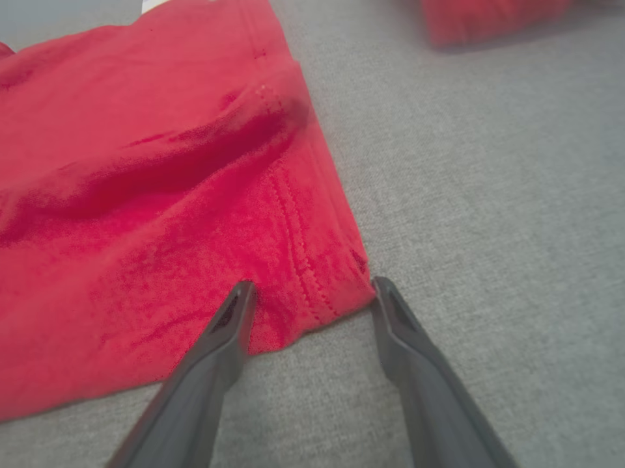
- pixel <357, 395> depth (metres): 0.086
- the red cloth at <491, 20> to pixel <337, 192> dist (metres): 0.113
- farther target (pixel <337, 192>, the red cloth at <491, 20>): red cloth at <491, 20>
- camera-to-pixel <37, 411> distance (metres): 0.090
- depth at pixel <53, 249> (metres): 0.113
- pixel <226, 357> camera distance (metres): 0.077
- pixel <236, 357> distance from viewpoint (metres): 0.080
